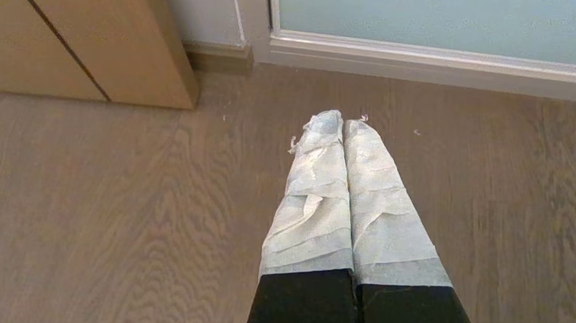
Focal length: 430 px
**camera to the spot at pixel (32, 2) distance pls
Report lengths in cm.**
About 55.4 cm

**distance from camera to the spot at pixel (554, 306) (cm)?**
About 67.9 cm

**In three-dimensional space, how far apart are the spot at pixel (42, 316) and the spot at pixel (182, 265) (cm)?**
About 22.3 cm

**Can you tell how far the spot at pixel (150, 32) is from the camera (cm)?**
About 58.6 cm

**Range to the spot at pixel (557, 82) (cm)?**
About 78.0 cm

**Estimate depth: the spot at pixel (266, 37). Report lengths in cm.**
About 77.9 cm

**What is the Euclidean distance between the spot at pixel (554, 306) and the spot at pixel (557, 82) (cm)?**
About 40.0 cm

